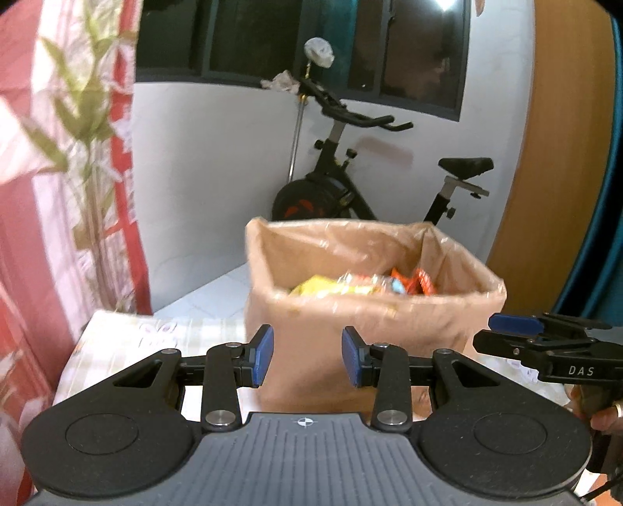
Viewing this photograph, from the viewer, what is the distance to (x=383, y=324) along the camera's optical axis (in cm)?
25.2

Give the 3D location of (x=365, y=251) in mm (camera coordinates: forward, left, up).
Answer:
(443, -91, 17)

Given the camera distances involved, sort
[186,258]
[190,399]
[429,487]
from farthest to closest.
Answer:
[186,258] → [190,399] → [429,487]

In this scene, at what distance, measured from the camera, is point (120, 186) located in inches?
22.89

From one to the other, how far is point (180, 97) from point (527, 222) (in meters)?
1.283

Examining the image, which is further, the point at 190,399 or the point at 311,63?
the point at 311,63

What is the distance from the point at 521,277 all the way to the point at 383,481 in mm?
964

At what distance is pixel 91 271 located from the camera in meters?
0.481

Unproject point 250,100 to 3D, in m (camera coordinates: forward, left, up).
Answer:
(1.244, 0.267, 0.787)

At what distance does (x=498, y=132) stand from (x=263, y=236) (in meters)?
1.284

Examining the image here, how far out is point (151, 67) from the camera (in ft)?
2.877

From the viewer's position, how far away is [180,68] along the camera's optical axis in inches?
38.79

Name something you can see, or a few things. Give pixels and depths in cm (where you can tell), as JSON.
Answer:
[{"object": "brown cardboard box", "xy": [350, 319]}, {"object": "exercise bike", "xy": [350, 187], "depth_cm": 131.8}, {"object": "red floral curtain", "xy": [58, 175]}]

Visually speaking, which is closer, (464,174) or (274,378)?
(274,378)

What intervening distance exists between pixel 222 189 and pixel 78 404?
1.351 metres

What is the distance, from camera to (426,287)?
0.376 meters

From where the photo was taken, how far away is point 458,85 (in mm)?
1100

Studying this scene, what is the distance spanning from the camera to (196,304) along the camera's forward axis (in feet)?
4.325
